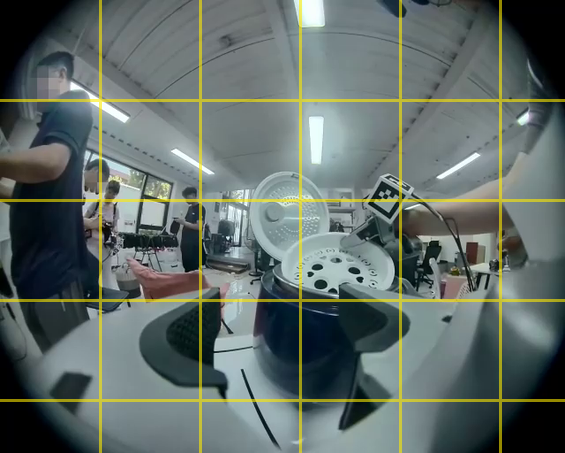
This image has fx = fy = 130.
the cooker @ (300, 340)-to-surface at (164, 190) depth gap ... 3.0 metres
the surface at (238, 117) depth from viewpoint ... 1.7 metres
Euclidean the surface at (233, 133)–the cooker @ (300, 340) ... 2.7 metres
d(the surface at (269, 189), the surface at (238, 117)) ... 2.1 metres
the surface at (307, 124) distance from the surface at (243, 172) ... 2.3 metres
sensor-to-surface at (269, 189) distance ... 0.4 metres
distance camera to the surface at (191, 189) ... 1.8 metres
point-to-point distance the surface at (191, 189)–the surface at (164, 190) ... 2.5 metres
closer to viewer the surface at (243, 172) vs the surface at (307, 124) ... the surface at (307, 124)
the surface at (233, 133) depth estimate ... 2.0 metres
